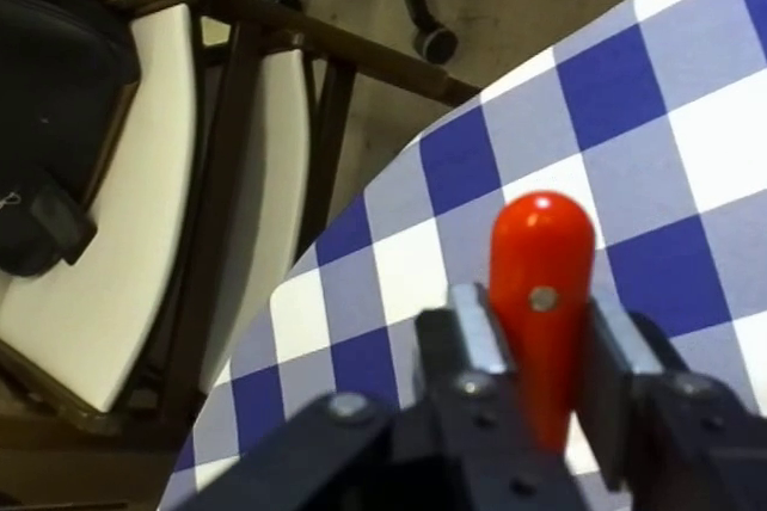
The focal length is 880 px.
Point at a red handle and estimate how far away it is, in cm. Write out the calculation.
Location: (542, 229)
Edge pixels: (496, 315), (583, 326)
Size in pixels = sqrt((583 - 496)^2 + (326 - 315)^2) = 88 px
Real size: about 1.6 cm
Depth = focal length * real size / size in pixels = 880 * 1.6 / 88 = 16.0 cm
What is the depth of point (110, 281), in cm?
96.7
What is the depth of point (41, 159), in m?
1.012
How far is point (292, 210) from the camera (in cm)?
99.9
